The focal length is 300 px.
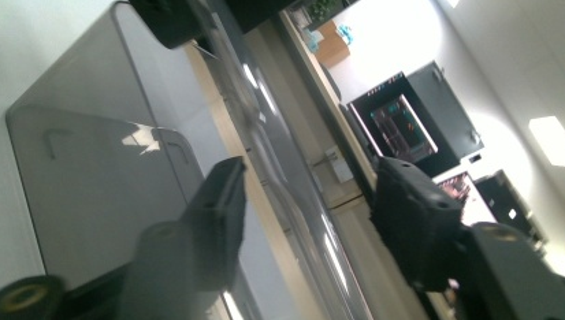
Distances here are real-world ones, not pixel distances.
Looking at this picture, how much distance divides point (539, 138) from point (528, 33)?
1233mm

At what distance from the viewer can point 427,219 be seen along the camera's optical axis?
7.0cm

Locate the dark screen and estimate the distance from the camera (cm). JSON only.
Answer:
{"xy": [398, 123], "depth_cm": 165.4}

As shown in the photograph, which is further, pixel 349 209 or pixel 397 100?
pixel 397 100

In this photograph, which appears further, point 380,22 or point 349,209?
point 380,22

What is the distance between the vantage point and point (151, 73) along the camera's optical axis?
0.739ft

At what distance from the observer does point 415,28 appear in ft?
12.03

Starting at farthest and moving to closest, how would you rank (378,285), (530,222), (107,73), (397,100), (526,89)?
(530,222), (526,89), (397,100), (378,285), (107,73)

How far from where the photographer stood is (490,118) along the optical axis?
3480 millimetres

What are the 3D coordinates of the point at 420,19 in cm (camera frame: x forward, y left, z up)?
(364.8, -170.9, 173.5)

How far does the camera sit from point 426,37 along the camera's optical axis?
363.2 centimetres

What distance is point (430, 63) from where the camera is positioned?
359.2 cm

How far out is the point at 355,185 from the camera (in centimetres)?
139.9

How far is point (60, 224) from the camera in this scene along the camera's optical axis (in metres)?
0.15

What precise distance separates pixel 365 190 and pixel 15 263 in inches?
39.50

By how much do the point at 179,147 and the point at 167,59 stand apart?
0.350ft

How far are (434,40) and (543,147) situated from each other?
170.4cm

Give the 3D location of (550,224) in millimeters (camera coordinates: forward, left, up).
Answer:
(3327, -3038, -737)
